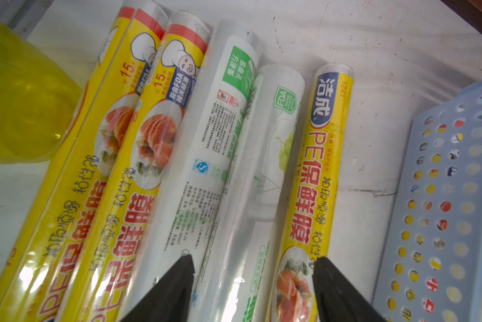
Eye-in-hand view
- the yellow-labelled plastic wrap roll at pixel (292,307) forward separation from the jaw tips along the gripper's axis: 2.1cm
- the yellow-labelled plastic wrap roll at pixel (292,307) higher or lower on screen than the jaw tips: lower
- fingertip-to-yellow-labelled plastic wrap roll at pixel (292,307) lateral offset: 2.9cm right
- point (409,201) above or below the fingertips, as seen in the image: above
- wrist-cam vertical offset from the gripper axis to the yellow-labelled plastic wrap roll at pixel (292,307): 7.5cm down
